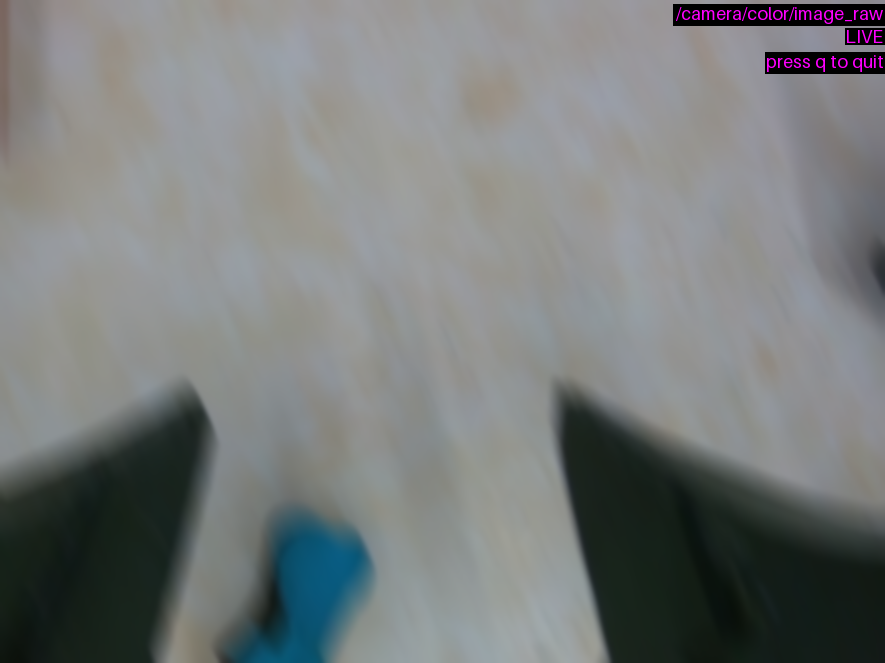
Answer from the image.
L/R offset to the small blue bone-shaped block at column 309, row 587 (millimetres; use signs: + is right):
-27
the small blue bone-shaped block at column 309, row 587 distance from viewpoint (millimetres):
221
